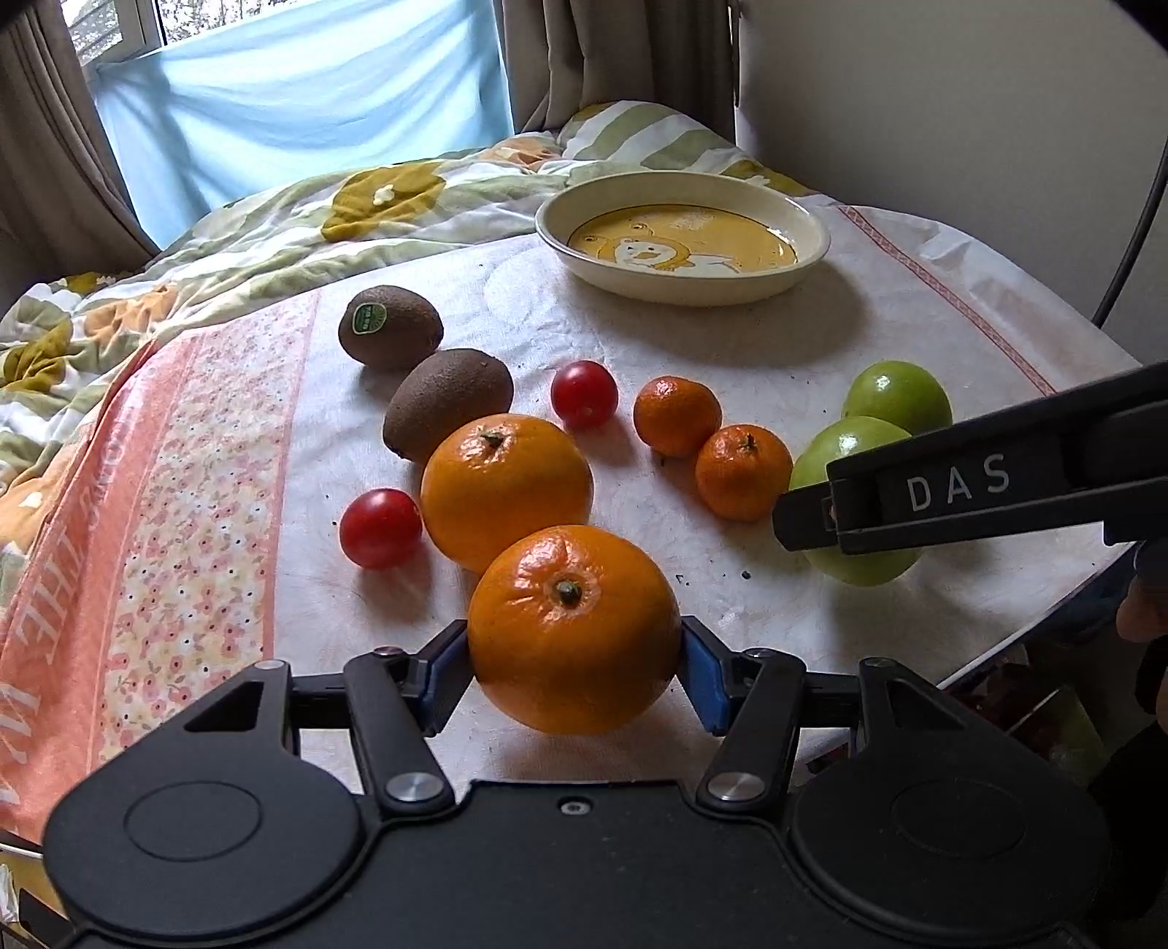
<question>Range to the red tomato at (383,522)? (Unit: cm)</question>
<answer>19.6cm.</answer>
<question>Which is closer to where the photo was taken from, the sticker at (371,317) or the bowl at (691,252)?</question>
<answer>The sticker.</answer>
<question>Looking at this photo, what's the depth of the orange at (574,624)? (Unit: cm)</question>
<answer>12.1cm.</answer>
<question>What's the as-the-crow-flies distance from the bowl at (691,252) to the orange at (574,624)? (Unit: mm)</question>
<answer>311mm.</answer>
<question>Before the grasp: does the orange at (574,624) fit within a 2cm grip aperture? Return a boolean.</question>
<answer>False</answer>
